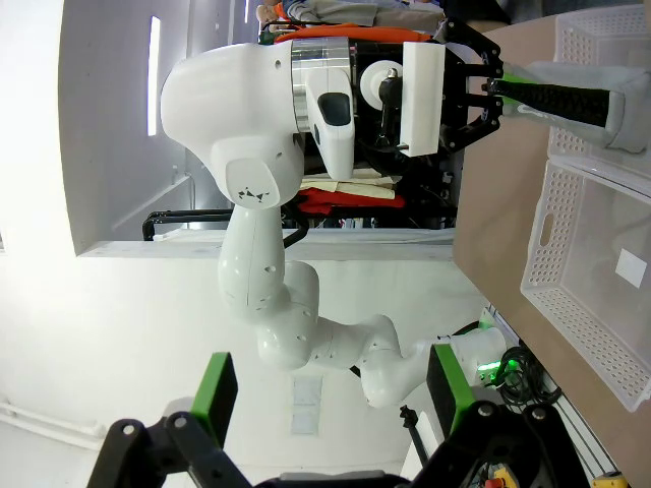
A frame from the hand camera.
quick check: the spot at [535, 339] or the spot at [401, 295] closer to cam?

the spot at [535, 339]

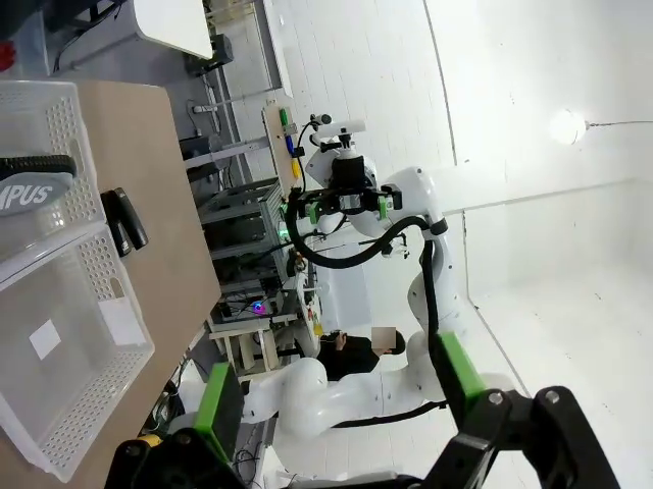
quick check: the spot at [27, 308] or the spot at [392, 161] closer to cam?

the spot at [27, 308]

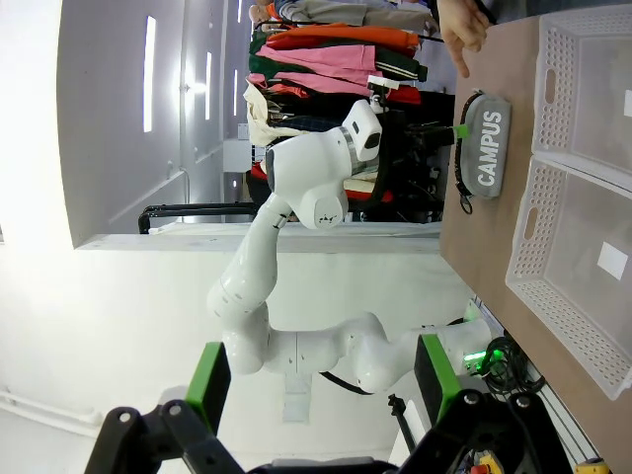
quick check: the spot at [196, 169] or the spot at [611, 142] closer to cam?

the spot at [611, 142]

